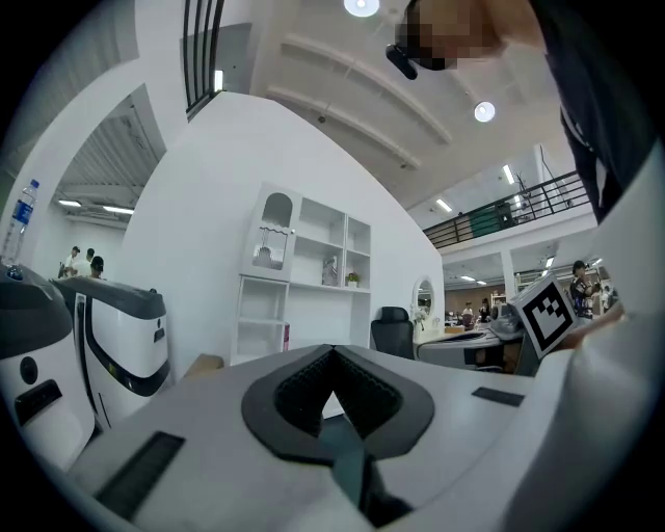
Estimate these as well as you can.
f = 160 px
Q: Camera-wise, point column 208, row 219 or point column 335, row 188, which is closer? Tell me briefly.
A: It looks like point column 208, row 219 is nearer.
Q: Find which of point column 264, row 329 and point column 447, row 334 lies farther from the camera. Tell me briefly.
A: Point column 447, row 334.
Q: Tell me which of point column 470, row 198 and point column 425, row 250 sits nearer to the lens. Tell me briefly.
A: Point column 425, row 250, I think.
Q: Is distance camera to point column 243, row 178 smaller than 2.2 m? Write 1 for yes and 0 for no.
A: 1
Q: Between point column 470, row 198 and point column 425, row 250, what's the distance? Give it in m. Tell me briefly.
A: Estimated: 4.24 m.
